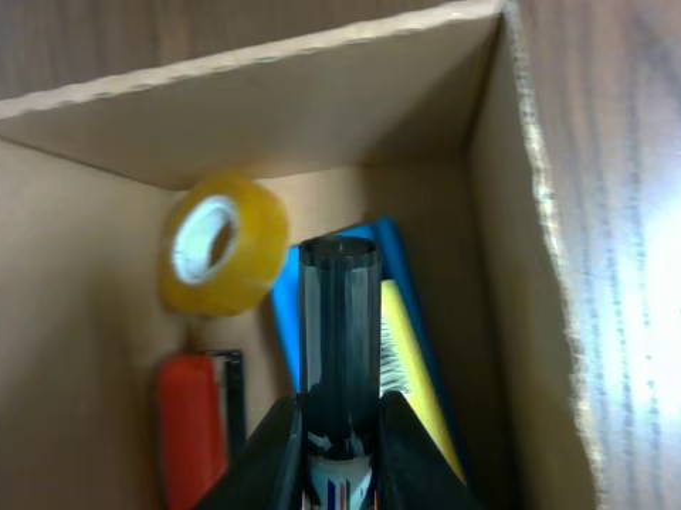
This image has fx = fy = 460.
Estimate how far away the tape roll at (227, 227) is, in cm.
17.8
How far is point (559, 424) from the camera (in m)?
0.10
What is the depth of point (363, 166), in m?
0.19
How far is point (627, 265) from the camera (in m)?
0.17
